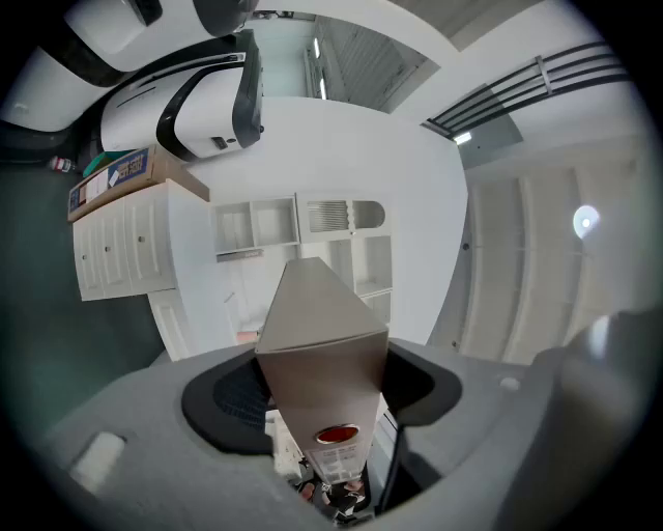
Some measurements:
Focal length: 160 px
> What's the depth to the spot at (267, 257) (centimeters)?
109.0
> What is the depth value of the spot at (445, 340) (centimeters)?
344.4
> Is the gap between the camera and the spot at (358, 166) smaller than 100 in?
Yep.
